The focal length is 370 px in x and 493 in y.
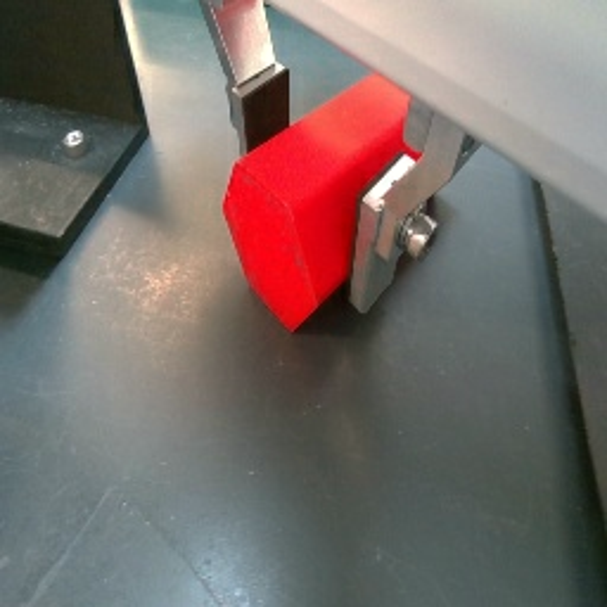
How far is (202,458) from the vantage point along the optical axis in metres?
0.118

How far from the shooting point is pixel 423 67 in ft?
0.228

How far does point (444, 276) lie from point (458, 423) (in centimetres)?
5.2

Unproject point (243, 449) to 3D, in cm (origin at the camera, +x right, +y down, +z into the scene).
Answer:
(-1.7, 3.6, 12.0)

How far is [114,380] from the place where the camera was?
132 millimetres

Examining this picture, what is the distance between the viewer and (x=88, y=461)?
0.385 feet

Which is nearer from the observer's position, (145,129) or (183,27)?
(145,129)

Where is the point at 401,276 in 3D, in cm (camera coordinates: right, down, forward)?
(4.5, -0.9, 15.8)

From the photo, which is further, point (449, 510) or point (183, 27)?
point (183, 27)

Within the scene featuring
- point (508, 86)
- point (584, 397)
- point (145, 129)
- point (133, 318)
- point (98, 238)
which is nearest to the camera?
point (508, 86)

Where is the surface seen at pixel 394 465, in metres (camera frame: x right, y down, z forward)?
(0.031, 0.039, 0.118)

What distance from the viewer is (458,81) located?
2.59 inches

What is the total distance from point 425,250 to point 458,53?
0.190 feet

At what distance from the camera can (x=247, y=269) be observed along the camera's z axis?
0.149 m

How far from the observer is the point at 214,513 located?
11.0cm

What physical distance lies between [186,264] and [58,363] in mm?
56

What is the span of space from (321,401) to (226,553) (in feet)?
0.152

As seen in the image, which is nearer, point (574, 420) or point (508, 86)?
point (508, 86)

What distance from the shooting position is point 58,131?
19.7cm

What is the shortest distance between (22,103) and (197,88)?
9.9 cm

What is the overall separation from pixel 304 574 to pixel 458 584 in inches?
1.68

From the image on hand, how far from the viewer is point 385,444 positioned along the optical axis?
121 millimetres

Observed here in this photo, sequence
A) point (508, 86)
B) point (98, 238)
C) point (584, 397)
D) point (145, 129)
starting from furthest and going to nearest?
point (145, 129) > point (98, 238) > point (584, 397) > point (508, 86)
